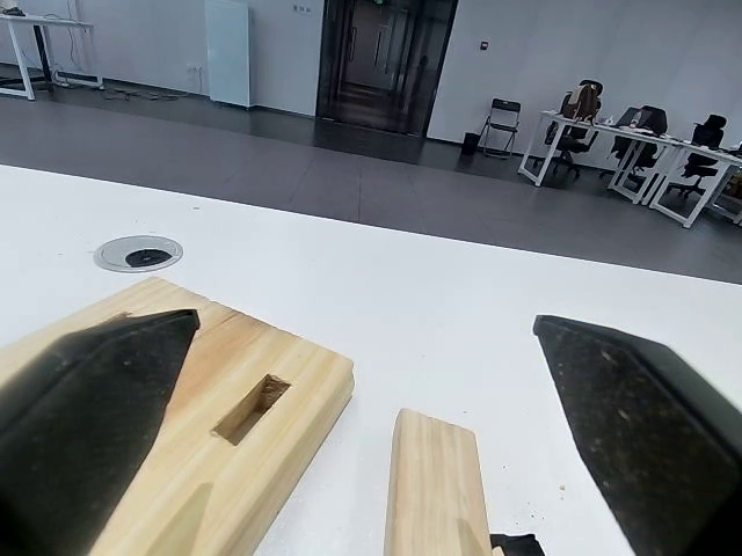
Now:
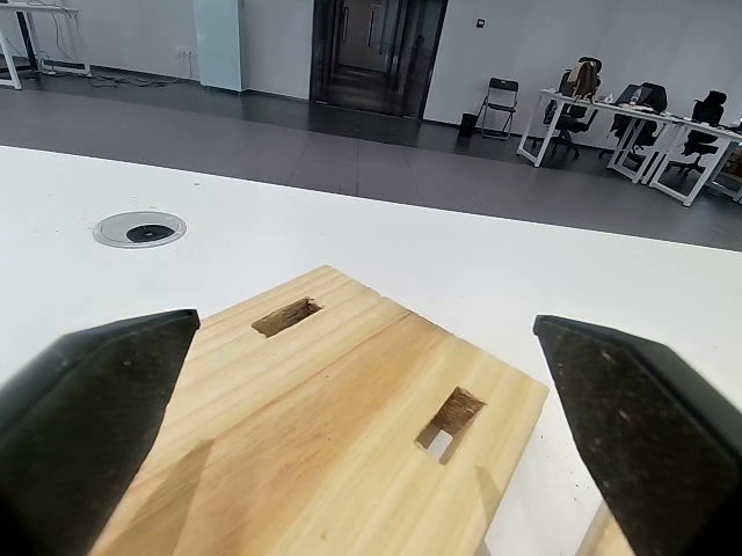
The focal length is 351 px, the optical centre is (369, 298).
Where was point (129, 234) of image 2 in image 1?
[128, 258]
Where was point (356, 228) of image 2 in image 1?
[347, 254]
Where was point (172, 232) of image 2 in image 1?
[169, 256]
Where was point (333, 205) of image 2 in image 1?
[326, 230]
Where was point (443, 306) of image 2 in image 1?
[424, 334]
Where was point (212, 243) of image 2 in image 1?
[207, 268]
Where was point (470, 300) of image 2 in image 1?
[451, 328]
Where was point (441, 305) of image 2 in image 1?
[422, 333]
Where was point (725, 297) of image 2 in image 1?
[705, 328]
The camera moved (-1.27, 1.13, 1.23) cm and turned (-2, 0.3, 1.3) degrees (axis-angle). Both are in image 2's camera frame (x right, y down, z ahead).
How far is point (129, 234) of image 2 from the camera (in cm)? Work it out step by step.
Same point in image 1: (128, 258)
Lens distortion: small
Without the rotation = (128, 258) rotated by (2, -0.3, -1.3) degrees = (123, 251)
Shift in y = 251 - 234 = 17 px
Pixels from centre = 251 - 298 = -47 px
Depth = (focal length * move down - pixels from centre * move ahead) / shift = (351 * 1.13 - (-47) * 1.23) / 17 = (396.63 - (-57.81)) / 17 = 454.44 / 17 = 26.7 cm
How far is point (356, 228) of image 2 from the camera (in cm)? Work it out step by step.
Same point in image 1: (347, 254)
Lens distortion: small
Without the rotation = (347, 254) rotated by (2, -0.3, -1.3) degrees = (344, 242)
Shift in y = 242 - 228 = 14 px
Pixels from centre = 242 - 298 = -56 px
Depth = (focal length * move down - pixels from centre * move ahead) / shift = (351 * 1.13 - (-56) * 1.23) / 14 = (396.63 - (-68.88)) / 14 = 465.51 / 14 = 33.3 cm
